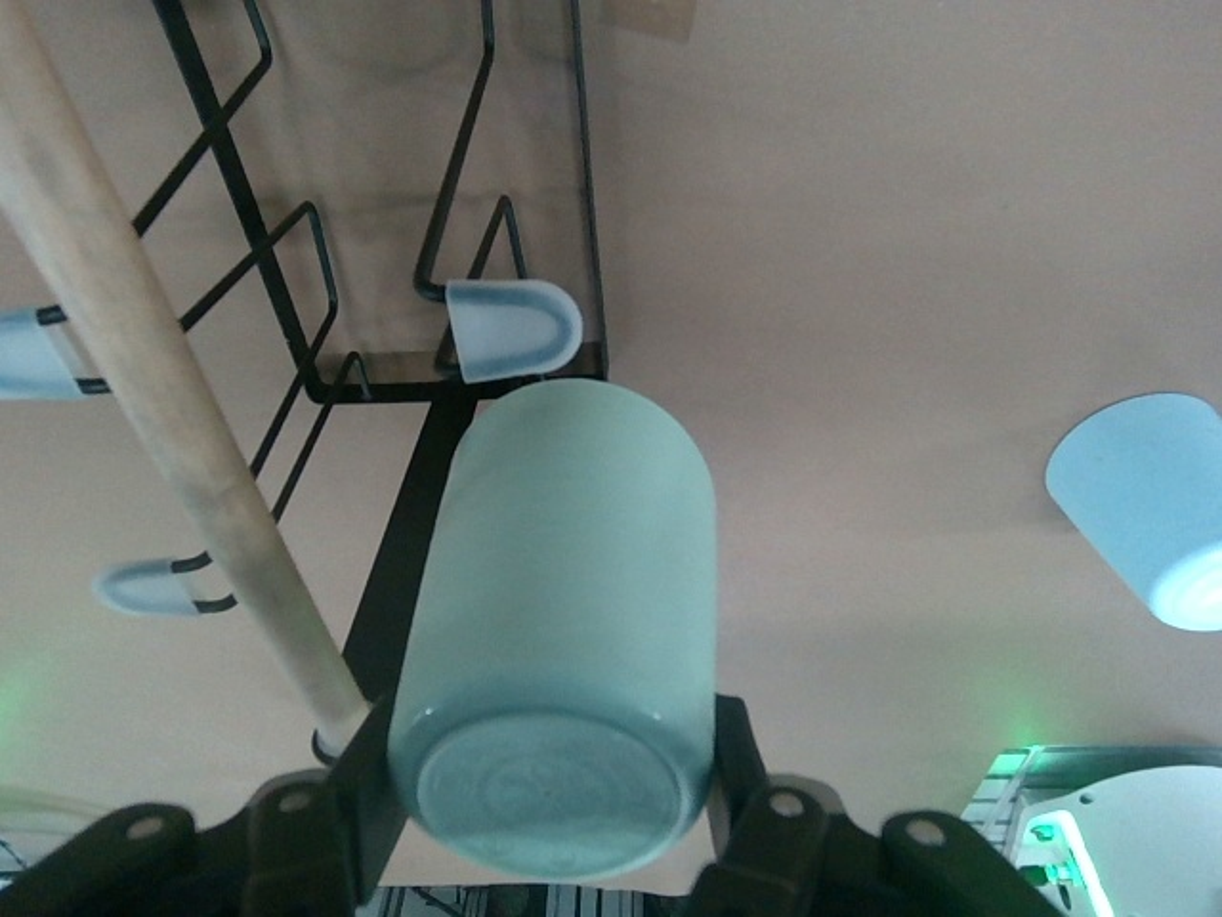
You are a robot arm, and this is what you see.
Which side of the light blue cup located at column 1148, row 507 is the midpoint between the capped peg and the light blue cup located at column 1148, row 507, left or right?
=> Left
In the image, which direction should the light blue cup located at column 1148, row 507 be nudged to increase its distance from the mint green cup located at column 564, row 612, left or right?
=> Right
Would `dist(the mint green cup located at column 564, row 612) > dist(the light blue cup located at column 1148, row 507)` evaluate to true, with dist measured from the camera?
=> No
